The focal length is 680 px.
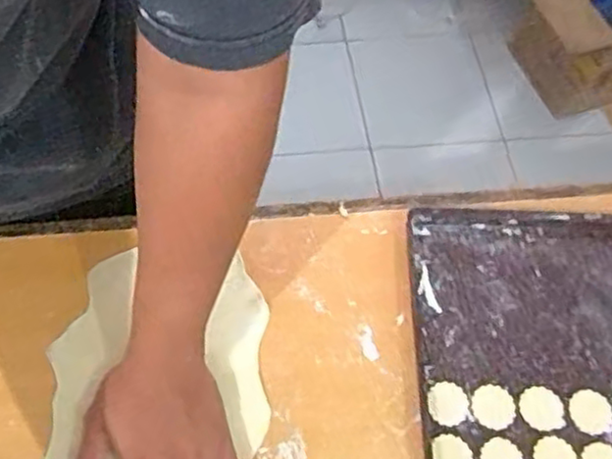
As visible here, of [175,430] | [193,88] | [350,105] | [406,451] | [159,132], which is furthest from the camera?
[350,105]

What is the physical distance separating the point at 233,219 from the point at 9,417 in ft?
0.87

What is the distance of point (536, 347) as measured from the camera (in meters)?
0.61

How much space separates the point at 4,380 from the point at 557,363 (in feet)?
1.50

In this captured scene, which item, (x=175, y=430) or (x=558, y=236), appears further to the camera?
(x=558, y=236)

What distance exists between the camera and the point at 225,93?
35.2cm

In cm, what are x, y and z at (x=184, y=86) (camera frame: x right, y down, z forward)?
(-6.6, -7.7, 35.9)

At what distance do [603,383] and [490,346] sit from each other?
95 mm

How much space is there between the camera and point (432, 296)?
0.61m

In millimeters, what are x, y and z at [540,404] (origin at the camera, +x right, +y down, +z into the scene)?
(184, 141, 589)

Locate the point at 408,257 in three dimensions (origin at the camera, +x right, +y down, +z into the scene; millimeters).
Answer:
(86, 25, 626)

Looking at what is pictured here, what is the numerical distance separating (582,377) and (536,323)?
5.4 centimetres

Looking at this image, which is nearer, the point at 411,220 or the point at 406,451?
the point at 406,451

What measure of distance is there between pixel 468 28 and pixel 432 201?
1.17 meters

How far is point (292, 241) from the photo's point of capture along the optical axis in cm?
61.5

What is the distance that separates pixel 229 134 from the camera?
0.37 m

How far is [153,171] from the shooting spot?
42.2 centimetres

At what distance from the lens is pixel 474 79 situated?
5.613 feet

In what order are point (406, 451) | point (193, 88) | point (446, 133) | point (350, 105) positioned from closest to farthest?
point (193, 88), point (406, 451), point (350, 105), point (446, 133)

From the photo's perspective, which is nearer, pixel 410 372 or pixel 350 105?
pixel 410 372

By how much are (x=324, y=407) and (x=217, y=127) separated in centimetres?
28.8

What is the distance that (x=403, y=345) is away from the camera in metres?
0.59

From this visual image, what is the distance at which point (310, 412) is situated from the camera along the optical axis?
55.9 cm
